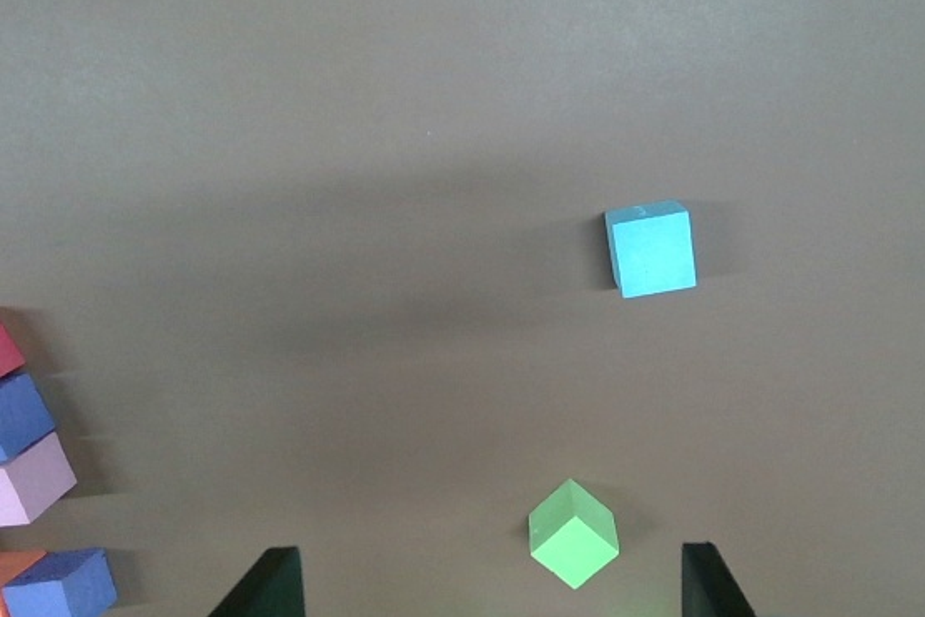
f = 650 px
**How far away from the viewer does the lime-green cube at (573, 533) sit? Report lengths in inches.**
23.0 in.

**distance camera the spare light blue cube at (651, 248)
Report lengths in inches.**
19.4 in.

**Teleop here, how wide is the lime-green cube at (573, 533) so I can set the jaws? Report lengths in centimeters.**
8.2 cm.

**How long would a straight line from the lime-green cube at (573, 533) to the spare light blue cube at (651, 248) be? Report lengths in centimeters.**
27.1 cm.

